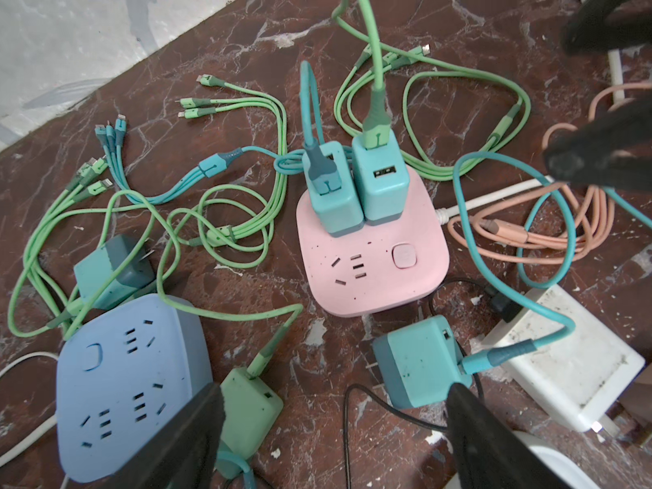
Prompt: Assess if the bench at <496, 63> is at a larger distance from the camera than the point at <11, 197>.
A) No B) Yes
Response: A

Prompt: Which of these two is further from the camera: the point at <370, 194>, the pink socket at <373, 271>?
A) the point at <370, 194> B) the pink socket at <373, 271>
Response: B

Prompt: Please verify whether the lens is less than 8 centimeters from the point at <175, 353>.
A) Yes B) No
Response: B

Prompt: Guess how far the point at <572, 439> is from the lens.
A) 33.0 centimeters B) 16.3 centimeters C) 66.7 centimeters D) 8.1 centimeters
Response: B

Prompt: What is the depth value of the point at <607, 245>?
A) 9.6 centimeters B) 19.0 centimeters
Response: B

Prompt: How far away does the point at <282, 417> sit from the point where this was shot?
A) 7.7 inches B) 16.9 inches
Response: A

